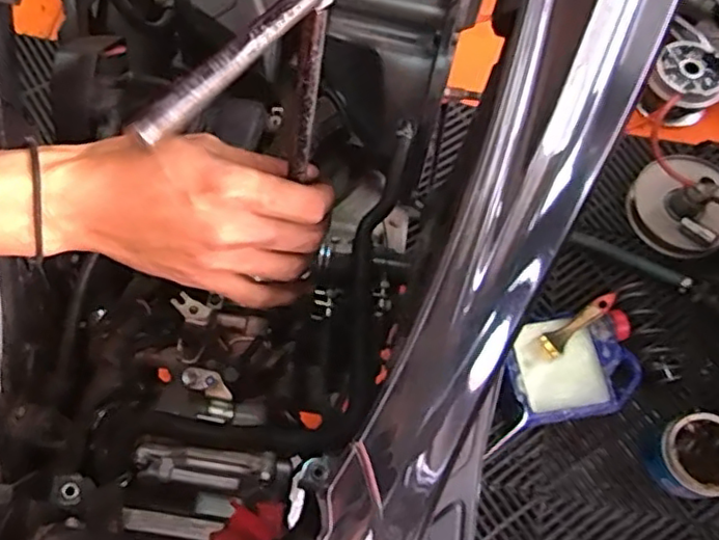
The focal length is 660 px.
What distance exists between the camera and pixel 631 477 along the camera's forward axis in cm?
90.2

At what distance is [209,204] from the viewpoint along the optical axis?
1.052 feet

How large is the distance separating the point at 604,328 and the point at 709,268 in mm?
202

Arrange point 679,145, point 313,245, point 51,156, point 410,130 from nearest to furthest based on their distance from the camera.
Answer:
point 51,156, point 313,245, point 410,130, point 679,145

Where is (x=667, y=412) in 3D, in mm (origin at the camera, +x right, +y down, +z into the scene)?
(412, 191, 908)

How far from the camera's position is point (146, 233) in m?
0.330

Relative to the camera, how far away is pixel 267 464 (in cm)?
45.9

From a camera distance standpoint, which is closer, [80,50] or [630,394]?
[80,50]

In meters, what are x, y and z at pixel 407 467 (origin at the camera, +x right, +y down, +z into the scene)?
(0.024, 0.102, 0.340)

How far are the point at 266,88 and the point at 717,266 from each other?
0.722 meters

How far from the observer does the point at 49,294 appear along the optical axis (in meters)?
0.498

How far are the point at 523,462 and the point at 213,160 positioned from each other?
0.713 meters

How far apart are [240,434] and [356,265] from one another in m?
0.159

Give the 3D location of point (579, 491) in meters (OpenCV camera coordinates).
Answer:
(0.290, 0.293, 0.888)

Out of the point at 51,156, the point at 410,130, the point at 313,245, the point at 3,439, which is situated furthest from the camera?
the point at 410,130

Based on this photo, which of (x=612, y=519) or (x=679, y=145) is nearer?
(x=612, y=519)

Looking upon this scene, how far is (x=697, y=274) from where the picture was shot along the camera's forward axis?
97.4cm

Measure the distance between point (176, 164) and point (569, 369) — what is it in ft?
2.289

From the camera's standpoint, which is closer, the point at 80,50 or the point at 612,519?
the point at 80,50

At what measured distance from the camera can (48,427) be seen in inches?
17.66

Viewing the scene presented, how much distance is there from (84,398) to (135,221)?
204 mm

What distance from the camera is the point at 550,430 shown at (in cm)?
91.4

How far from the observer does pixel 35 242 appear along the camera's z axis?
1.041 ft
